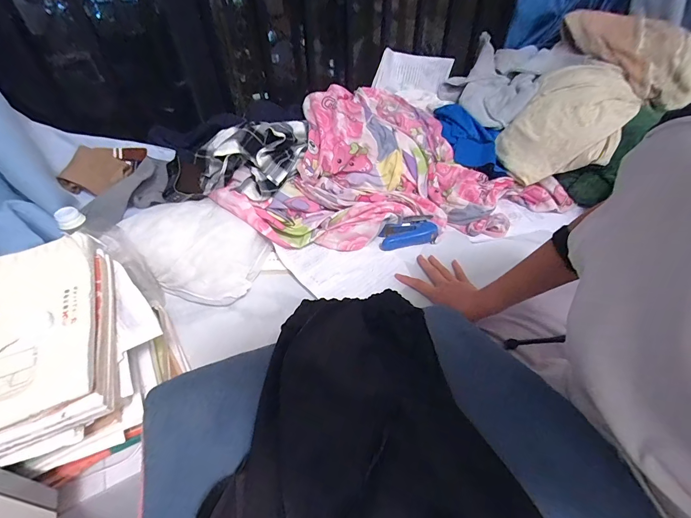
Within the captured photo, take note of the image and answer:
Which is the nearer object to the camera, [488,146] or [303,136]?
[303,136]

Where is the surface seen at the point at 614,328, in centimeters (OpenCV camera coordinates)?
(21.6, 5.5, 27.1)

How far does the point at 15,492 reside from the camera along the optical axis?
304 mm

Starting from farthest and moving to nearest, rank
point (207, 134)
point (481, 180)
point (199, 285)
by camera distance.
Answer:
point (481, 180) > point (207, 134) > point (199, 285)

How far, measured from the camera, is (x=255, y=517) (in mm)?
254

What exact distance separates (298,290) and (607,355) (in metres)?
0.461

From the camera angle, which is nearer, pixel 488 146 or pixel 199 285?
pixel 199 285

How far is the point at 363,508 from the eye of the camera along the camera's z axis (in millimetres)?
250

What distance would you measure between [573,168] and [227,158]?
2.440ft

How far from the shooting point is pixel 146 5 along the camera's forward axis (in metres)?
0.617

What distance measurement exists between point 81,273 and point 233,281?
232 millimetres

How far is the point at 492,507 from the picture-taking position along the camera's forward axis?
239 millimetres

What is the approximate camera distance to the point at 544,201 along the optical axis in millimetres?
783

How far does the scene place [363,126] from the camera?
0.756 m

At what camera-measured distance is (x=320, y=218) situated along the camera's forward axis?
2.322 ft

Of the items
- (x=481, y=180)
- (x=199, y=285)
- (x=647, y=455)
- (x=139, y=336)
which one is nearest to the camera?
(x=647, y=455)

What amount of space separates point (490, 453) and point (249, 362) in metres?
0.264

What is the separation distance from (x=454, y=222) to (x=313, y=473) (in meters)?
0.601

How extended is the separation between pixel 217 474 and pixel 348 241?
1.513 feet

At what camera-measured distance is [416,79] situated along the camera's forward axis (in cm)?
93.4

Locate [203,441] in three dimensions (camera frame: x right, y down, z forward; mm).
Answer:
(-139, 180, 331)

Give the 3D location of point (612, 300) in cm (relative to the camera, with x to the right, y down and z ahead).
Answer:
(21.0, 3.2, 26.5)

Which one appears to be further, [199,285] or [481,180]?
[481,180]
